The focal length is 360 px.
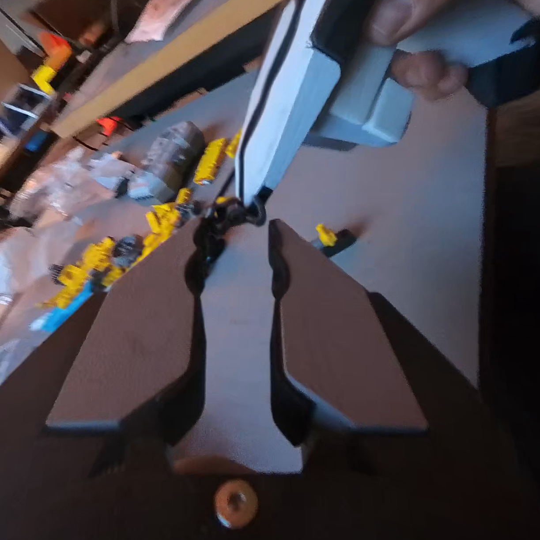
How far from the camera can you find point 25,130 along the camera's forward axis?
60.66 inches

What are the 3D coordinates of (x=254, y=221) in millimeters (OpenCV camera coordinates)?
(-7, -20, 144)

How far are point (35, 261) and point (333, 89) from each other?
1.457 feet

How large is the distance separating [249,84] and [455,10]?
322mm

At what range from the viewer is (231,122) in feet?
1.31

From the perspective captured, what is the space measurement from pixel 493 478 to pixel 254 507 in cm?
3.9

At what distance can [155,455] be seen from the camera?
0.06m

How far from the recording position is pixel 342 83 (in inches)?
5.35

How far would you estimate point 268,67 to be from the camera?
0.16 meters

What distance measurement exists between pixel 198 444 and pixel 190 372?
15.3cm

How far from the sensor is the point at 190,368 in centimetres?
7.3

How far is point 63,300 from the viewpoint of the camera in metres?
0.36

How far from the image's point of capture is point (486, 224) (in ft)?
0.60

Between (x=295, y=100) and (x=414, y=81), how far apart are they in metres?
0.07

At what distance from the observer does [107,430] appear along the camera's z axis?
62mm

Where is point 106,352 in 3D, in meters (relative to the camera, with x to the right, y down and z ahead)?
(-0.036, 0.018, 0.075)

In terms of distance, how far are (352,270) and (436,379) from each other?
0.13 metres

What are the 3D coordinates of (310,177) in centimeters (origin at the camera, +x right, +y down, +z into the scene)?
(2.8, -7.1, 27.0)
